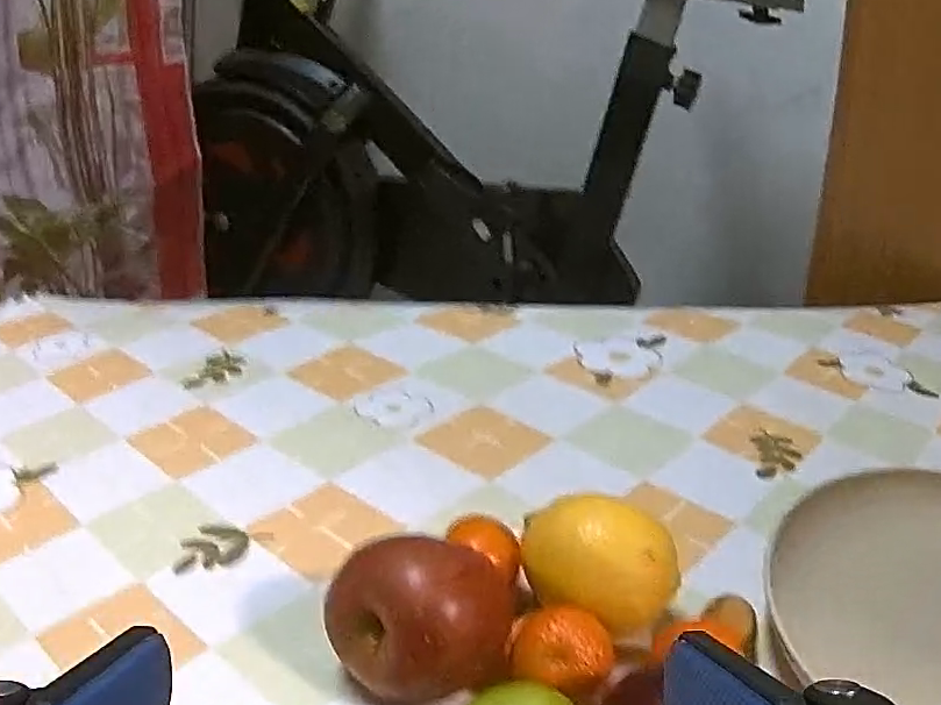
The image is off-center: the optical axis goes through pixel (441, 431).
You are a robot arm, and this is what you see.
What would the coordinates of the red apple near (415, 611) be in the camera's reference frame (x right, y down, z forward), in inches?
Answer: [0.0, 2.3, 11.1]
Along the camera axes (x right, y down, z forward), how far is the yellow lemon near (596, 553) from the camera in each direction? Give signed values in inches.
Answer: [2.6, 1.7, 12.3]
